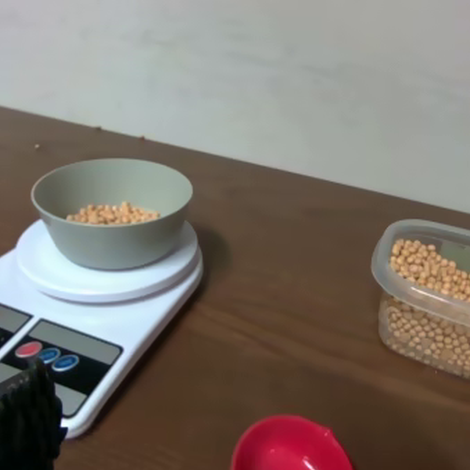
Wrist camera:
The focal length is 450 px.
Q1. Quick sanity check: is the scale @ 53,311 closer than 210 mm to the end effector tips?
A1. no

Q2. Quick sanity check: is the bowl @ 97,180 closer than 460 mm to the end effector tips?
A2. yes

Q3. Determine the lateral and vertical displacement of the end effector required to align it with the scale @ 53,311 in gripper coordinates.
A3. left by 154 mm / down by 98 mm

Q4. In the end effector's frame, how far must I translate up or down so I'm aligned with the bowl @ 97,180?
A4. down by 38 mm

